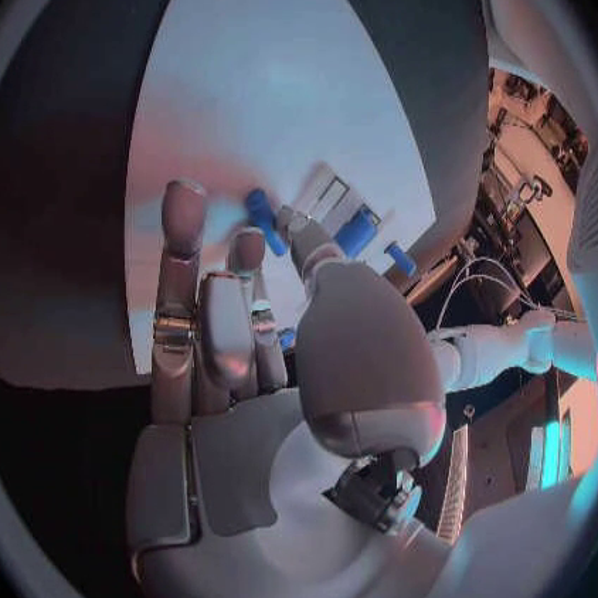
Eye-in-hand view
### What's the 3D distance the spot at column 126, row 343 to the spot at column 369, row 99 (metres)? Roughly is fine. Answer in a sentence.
The segment joining the spot at column 126, row 343 and the spot at column 369, row 99 has a length of 0.30 metres.

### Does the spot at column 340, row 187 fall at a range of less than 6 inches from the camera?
Yes

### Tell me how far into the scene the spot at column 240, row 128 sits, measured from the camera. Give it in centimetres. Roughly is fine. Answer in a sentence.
The estimated depth of the spot at column 240, row 128 from the camera is 8 centimetres.

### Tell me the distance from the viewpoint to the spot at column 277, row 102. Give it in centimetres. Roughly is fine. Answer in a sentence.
Relative to the camera, the spot at column 277, row 102 sits at a depth of 8 centimetres.

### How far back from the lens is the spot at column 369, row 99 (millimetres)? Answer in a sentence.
From where the picture was taken, the spot at column 369, row 99 is about 90 millimetres away.

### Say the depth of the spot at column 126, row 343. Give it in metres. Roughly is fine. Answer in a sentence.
From the lens, the spot at column 126, row 343 is about 0.17 metres away.

